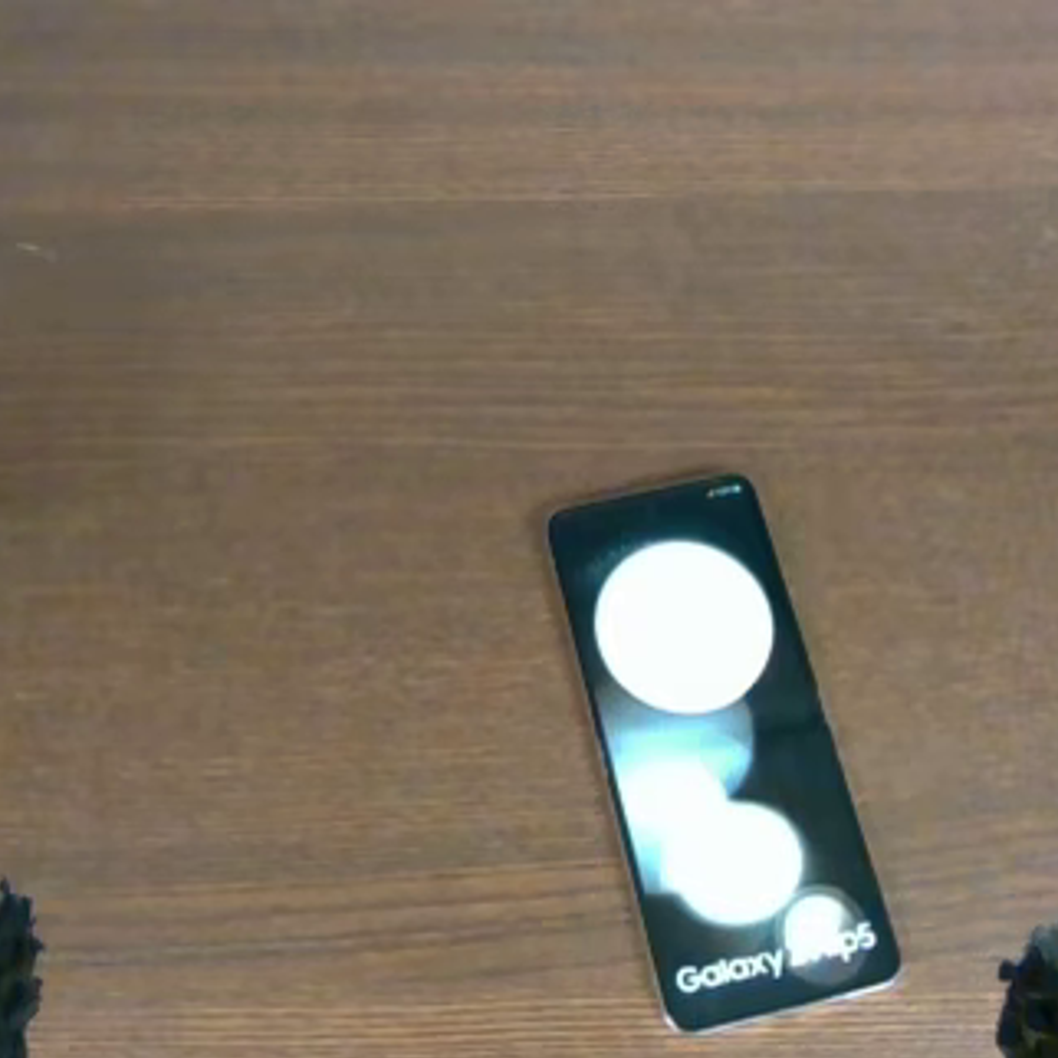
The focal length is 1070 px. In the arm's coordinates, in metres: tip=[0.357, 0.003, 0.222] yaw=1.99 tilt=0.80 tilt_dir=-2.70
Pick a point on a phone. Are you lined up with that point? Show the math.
Phone: at (717, 754)
Spot straight below the gripper: (556, 977)
Error right in the image ≈ 0.049 m
Error up in the image ≈ 0.065 m
Image right, in the arm's axes = (cos(yaw), sin(yaw)) = (cos(1.99), sin(1.99)) = (-0.407, 0.913)
Image up, in the arm's axes = (-sin(yaw), cos(yaw)) = (-0.913, -0.407)
Move = error right · image right + error up · image up = 0.049 · (-0.407, 0.913) + 0.065 · (-0.913, -0.407) = (-0.079, 0.018) m
New position = tip + move = (0.357, 0.003) + (-0.079, 0.018) = (0.278, 0.021) m
Distance to move = √((-0.079)² + 0.018²) = 0.081 m
Lined up (within 0.02 m)? 0.081 ≥ 0.02, so no
